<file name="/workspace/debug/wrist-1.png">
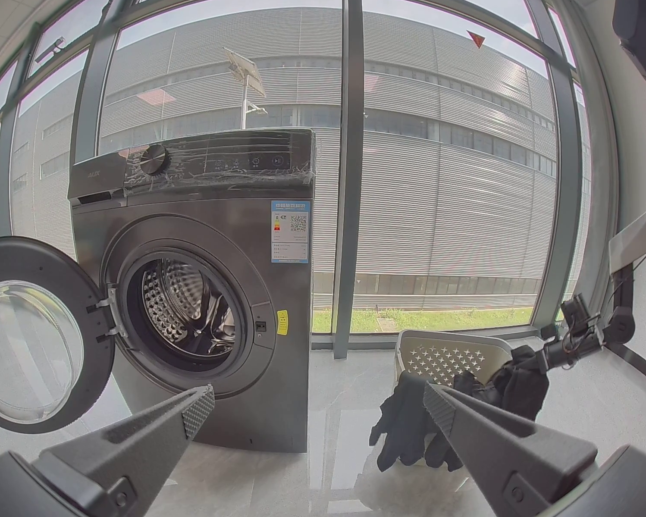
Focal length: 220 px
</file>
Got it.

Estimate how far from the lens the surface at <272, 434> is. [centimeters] Roughly 50.0 cm.
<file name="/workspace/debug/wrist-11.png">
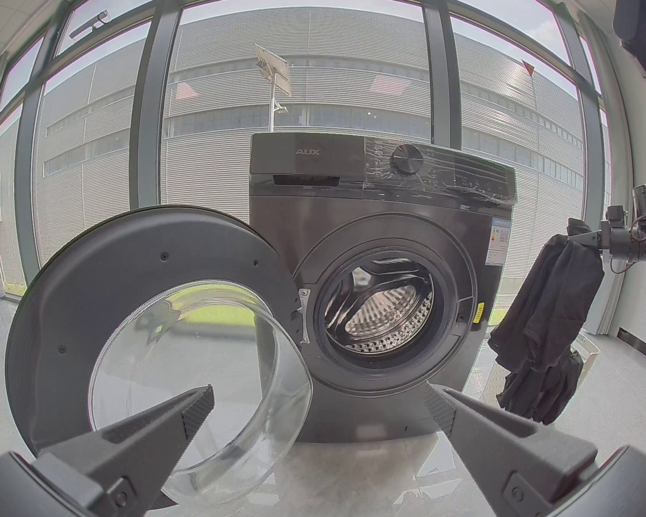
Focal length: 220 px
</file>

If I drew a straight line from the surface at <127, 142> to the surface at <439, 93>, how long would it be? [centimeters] Roughly 158.9 cm.
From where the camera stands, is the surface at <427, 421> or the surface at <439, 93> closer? The surface at <427, 421>.
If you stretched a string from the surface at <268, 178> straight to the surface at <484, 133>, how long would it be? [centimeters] Roughly 123.3 cm.
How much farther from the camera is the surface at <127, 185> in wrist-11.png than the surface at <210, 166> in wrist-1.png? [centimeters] 56.5 cm.
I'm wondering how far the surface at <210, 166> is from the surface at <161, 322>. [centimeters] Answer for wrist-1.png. Roughly 45.6 cm.
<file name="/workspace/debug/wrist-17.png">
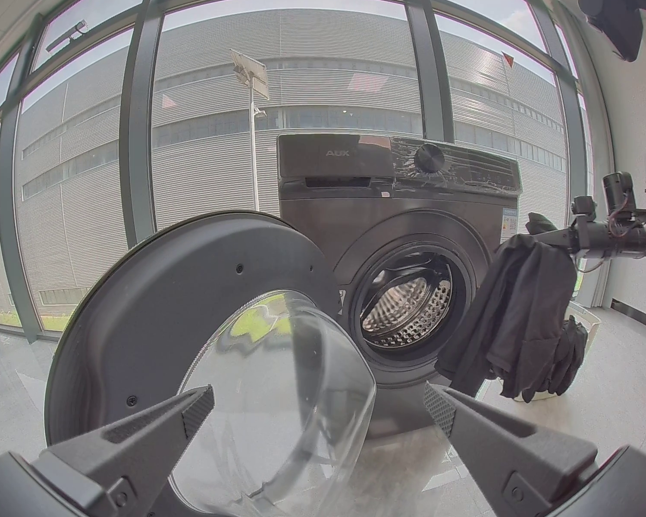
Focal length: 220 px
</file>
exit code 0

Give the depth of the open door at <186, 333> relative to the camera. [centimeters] Roughly 13.9 cm.
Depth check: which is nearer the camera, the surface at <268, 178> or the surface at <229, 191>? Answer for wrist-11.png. The surface at <268, 178>.
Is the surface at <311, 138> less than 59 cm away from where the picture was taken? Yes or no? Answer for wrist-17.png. Yes.
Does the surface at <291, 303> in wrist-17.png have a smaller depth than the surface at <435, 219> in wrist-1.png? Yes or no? Yes.
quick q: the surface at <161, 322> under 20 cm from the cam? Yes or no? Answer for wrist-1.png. No.
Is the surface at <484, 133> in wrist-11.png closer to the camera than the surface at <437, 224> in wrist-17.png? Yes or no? No.
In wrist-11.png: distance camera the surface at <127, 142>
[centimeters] Roughly 86.0 cm.
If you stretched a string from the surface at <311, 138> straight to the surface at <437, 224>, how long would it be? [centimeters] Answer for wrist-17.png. Roughly 30.9 cm.
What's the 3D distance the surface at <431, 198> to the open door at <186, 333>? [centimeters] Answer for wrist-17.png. Roughly 46.7 cm.
